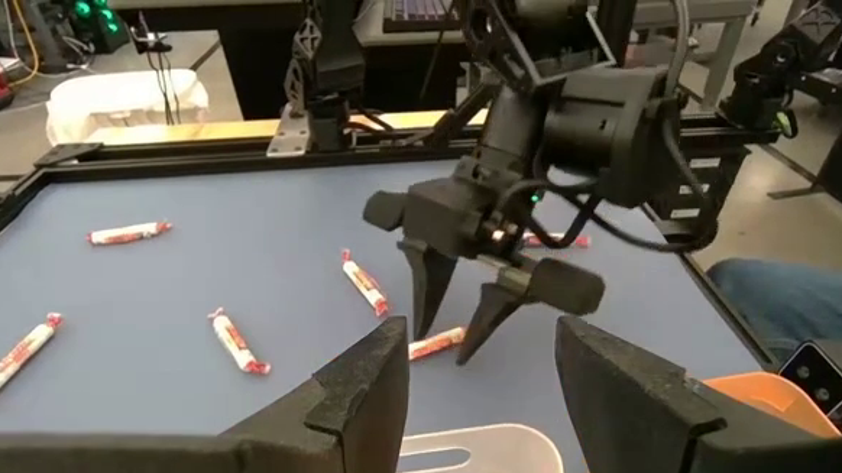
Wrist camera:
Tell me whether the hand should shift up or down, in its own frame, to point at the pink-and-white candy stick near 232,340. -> down
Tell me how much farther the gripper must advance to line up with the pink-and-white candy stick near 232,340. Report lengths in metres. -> 0.235
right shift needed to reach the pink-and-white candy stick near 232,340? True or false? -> false
